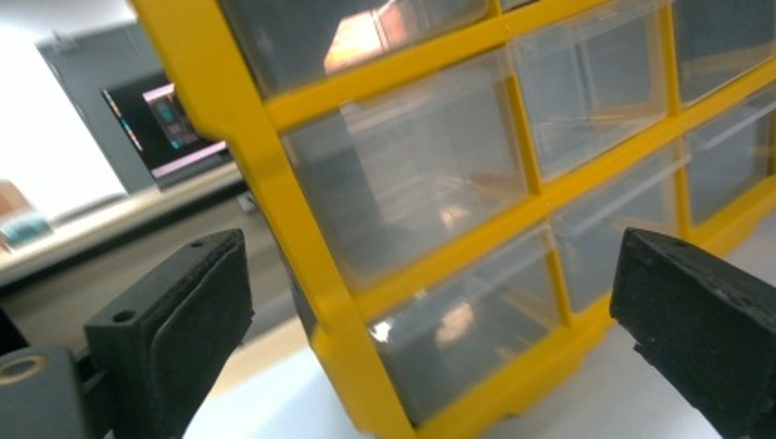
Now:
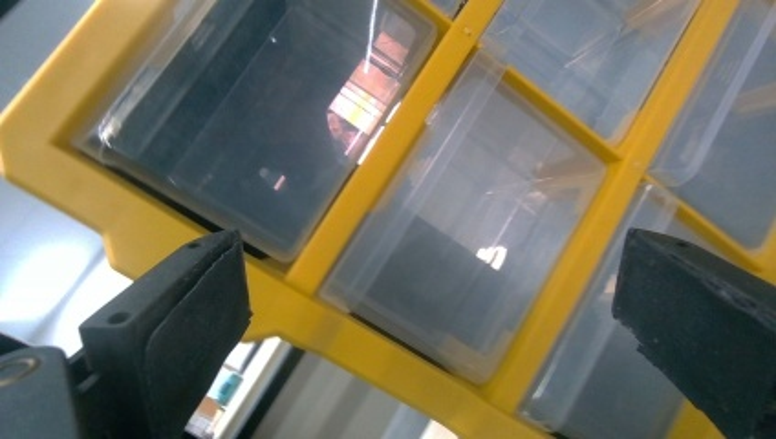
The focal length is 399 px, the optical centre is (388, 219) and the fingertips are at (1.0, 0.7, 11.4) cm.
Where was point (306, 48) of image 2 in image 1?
out of view
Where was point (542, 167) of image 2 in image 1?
[482, 174]
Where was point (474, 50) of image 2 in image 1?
[501, 45]
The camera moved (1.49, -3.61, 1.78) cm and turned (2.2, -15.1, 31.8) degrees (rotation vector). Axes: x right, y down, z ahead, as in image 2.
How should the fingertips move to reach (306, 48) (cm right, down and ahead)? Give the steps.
In image 1: out of view, so can't triangulate
Depth ≈ 15.1 cm
Right of the camera = (x - centre x) * depth / focal length = (306 - 388) * 15.1 / 399 = -3.1 cm
Down from the camera = (y - centre y) * depth / focal length = (48 - 219) * 15.1 / 399 = -6.5 cm
From the fingertips = (right, down, depth) - fingertips = (-3.1, -6.5, 15.1) - (1.0, 0.7, 11.4) = (-4.1, -7.2, 3.7) cm
If I closed now, would that point be between the fingertips? no
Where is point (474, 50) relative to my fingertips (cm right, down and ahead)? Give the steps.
In image 1: (501, 45)
Lens distortion: small
Without the rotation = (501, 45) rotated by (-2.2, 15.1, -31.8) degrees = (499, -15)
Shift in y = -15 - 50 = -65 px
Pixels from centre = -15 - 219 = -234 px
Depth = (focal length * move down - pixels from centre * move ahead) / shift = (399 * (-3.61) - (-234) * 1.78) / (-65) = (-1440.39 - (-416.52)) / (-65) = -1023.87 / (-65) = 15.8 cm
Right of the camera = (x - centre x) * depth / focal length = (474 - 388) * 15.8 / 399 = 3.4 cm
Down from the camera = (y - centre y) * depth / focal length = (50 - 219) * 15.8 / 399 = -6.7 cm
From the fingertips = (right, down, depth) - fingertips = (3.4, -6.7, 15.8) - (1.0, 0.7, 11.4) = (2.4, -7.4, 4.4) cm
If I closed now, would that point be between the fingertips? no
